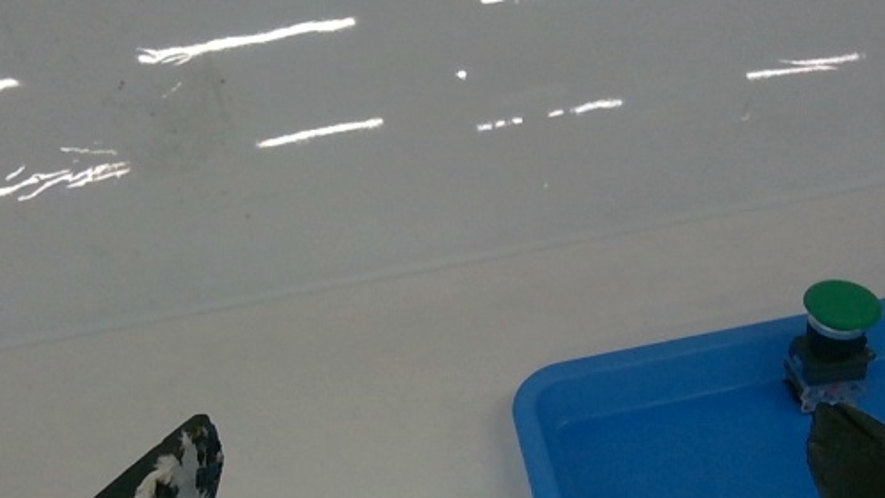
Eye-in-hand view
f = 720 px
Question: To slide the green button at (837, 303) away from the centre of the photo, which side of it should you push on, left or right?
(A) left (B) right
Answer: A

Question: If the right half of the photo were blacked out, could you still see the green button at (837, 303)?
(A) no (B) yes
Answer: A

